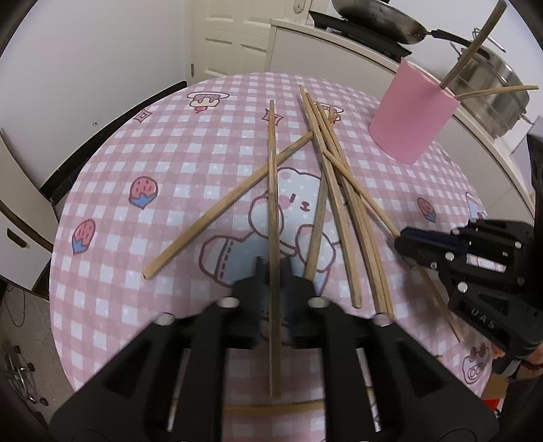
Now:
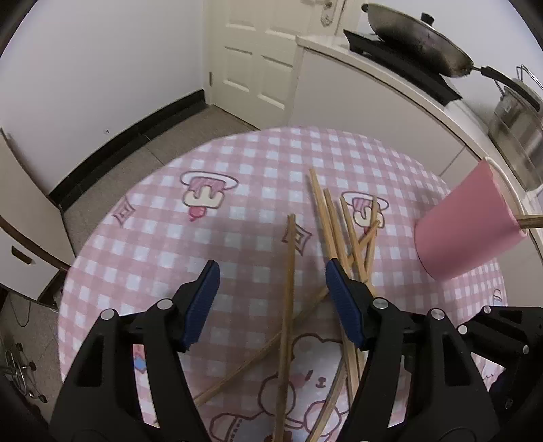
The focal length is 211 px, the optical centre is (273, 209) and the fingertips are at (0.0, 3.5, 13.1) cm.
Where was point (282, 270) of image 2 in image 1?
[263, 132]
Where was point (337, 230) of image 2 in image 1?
[306, 107]
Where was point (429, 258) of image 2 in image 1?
[381, 140]
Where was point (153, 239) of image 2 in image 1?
[167, 124]
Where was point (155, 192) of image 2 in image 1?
[168, 103]
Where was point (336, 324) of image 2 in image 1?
[309, 163]
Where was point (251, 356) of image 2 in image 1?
[242, 180]
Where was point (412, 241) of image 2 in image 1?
[367, 131]
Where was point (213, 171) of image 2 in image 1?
[211, 91]
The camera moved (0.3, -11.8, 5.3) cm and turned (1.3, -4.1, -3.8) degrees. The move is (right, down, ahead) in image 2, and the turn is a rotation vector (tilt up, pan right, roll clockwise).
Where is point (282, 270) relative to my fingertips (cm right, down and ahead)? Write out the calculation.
Match in image 1: (263, 132)
Lens distortion: small
Corrected for the turn = (263, 132) rotated by (-1.3, 4.1, 3.8) degrees = (283, 137)
Parallax in y = 137 - 270 = -133 px
Pixels from centre = 137 - 209 = -72 px
Depth = (focal length * move down - pixels from centre * move ahead) / parallax = (211 * (-11.8) - (-72) * 5.3) / (-133) = (-2489.8 - (-381.6)) / (-133) = -2108.2 / (-133) = 15.9 cm
Right of the camera = (x - centre x) * depth / focal length = (282 - 273) * 15.9 / 211 = 0.7 cm
Down from the camera = (y - centre y) * depth / focal length = (270 - 209) * 15.9 / 211 = 4.6 cm
From the fingertips = (right, down, depth) - fingertips = (0.7, 4.6, 15.9) - (0.0, 3.5, 13.1) = (0.7, 1.1, 2.8) cm
If I closed now, would that point be between the fingertips? no
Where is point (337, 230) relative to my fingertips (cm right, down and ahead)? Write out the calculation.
Match in image 1: (306, 107)
Lens distortion: too large to triangulate
Depth by eye ≈ 16.5 cm
Right of the camera ≈ 5.3 cm
Down from the camera ≈ 1.6 cm
From the fingertips = (right, down, depth) - fingertips = (5.3, 1.6, 16.5) - (0.0, 3.5, 13.1) = (5.3, -1.9, 3.4) cm
If I closed now, would that point be between the fingertips? no
